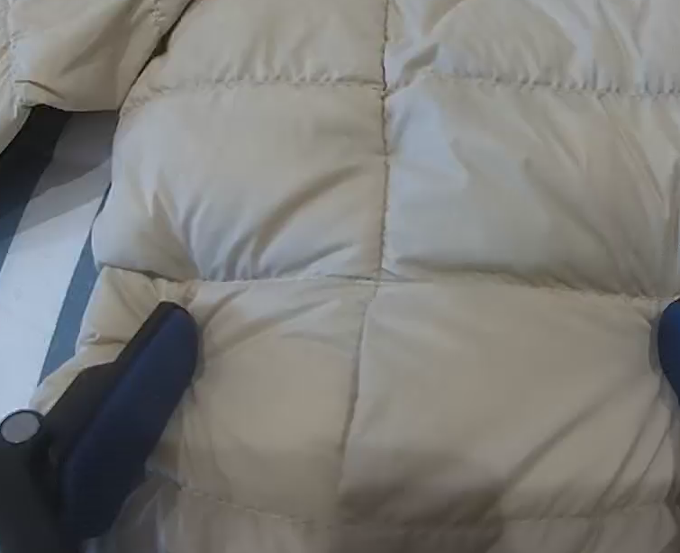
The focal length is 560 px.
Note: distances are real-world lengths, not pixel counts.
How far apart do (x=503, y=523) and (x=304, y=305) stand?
0.179 ft

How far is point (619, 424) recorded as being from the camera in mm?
88

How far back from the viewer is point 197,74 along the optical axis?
5.14 inches

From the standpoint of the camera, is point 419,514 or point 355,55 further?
point 355,55

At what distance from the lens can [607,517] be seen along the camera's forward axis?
8.3cm

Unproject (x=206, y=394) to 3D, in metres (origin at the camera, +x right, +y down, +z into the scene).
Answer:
(-0.026, 0.024, 0.106)

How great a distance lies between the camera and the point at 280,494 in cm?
9.5

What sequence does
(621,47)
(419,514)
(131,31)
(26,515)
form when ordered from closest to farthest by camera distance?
(26,515)
(419,514)
(621,47)
(131,31)

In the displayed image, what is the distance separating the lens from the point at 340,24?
130 millimetres

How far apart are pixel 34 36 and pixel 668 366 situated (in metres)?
0.176

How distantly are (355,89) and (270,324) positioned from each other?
2.23 inches

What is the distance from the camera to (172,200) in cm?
12.1

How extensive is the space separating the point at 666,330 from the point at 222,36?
12.4cm

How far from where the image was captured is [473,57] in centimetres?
11.8

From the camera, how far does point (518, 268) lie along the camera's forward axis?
0.102 meters

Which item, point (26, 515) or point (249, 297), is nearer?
point (26, 515)

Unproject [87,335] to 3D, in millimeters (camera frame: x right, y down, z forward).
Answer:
(-55, 15, 113)

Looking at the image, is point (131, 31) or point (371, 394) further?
point (131, 31)

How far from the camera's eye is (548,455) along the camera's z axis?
87 mm

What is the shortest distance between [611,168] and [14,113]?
14.6 centimetres

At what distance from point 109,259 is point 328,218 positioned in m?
0.054

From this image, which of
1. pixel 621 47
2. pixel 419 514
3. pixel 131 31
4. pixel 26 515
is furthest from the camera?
pixel 131 31

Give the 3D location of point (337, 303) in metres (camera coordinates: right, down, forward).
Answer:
(-0.001, 0.005, 0.107)
